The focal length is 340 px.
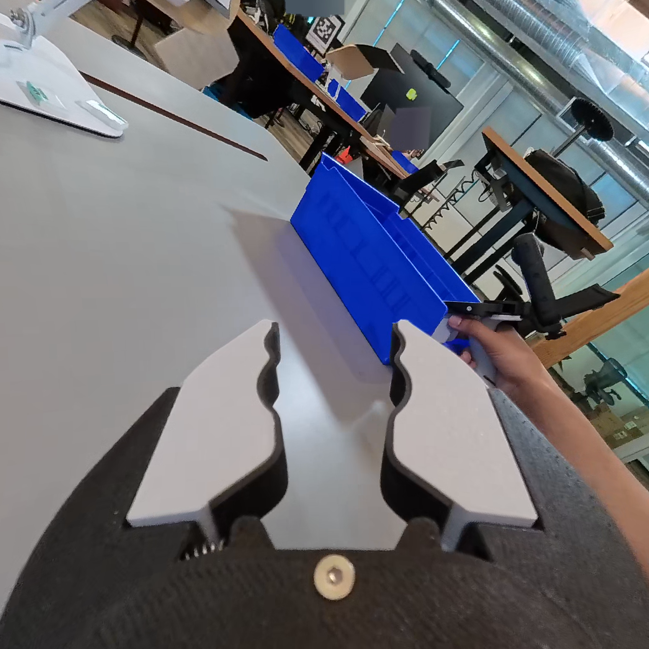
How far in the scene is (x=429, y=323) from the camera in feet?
1.149

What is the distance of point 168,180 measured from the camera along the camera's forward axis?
1.207 feet

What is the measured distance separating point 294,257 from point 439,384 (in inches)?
14.55

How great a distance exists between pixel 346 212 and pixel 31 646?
43.3 centimetres

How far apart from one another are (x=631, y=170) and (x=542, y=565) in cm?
659.4

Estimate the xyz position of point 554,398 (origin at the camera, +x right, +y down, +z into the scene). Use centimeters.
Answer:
(27.3, 8.8, 37.8)

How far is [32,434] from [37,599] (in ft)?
0.408

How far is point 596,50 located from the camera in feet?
12.101

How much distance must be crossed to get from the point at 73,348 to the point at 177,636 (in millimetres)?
181

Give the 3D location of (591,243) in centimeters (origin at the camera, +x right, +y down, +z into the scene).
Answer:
(116.6, -34.6, 143.7)

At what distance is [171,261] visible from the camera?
0.921 feet

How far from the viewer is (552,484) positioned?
0.063m

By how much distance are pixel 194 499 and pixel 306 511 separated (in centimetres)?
15.8

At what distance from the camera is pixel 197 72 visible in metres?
2.342

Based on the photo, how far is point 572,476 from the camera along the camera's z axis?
0.065 m

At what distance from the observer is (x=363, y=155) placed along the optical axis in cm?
317.7

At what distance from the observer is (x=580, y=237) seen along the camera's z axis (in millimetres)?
1498

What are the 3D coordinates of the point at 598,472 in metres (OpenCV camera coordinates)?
(0.313, 0.168, 0.356)
